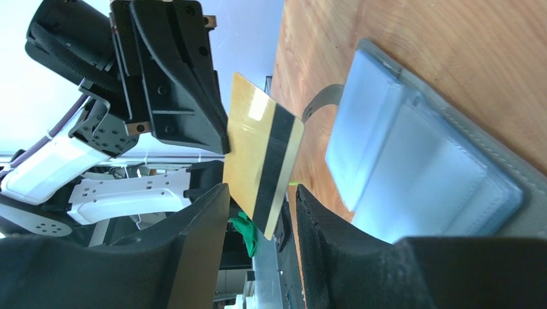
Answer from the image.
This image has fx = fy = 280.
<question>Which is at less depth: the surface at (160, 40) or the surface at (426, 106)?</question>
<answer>The surface at (426, 106) is nearer the lens.</answer>
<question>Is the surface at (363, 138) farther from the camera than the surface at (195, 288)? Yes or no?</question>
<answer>yes</answer>
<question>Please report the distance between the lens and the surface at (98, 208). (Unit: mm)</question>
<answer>Looks like 443 mm.</answer>
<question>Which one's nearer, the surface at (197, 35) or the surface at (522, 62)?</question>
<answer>I'd say the surface at (522, 62).</answer>
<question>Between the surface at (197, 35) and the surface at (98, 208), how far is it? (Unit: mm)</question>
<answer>Somewhere around 373 mm.</answer>
